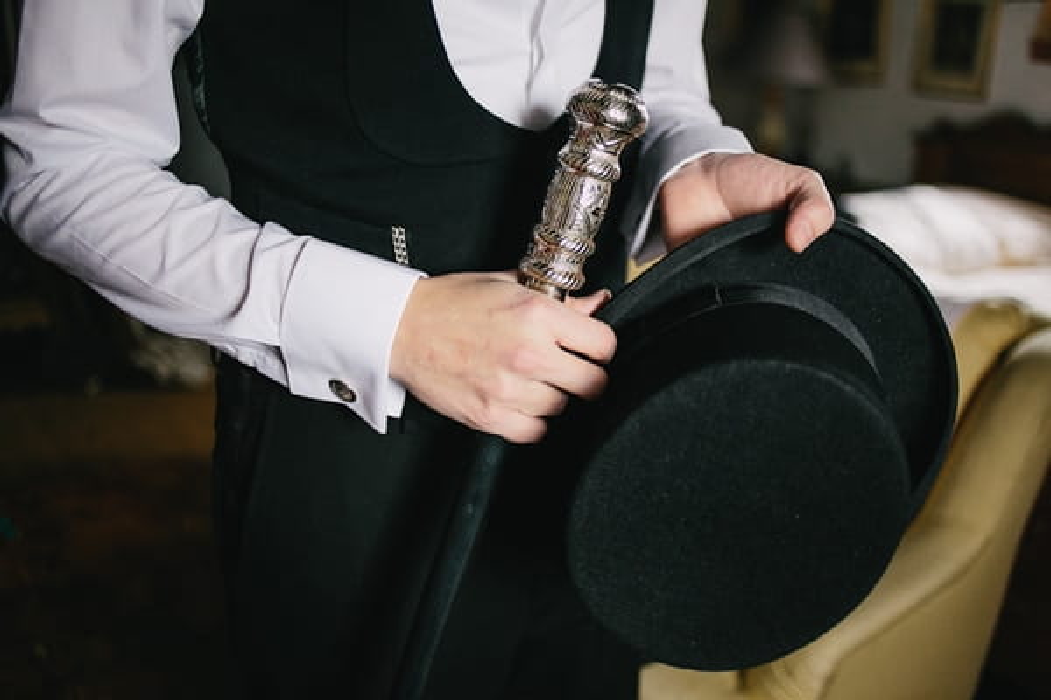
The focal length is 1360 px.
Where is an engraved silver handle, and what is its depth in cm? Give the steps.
Position in the image: (582, 186)
Edges: (543, 293), (619, 84)
Size in pixels = √((619 − 543)² + (293 − 84)²) = 222 px
Real size ≈ 10.5 cm
Distance from the camera = focal length × real size / size in pixels = 1360 × 10.5 / 222 = 64.3 cm
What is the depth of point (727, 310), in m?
0.601
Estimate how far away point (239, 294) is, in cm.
64.7
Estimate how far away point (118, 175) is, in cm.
64.6
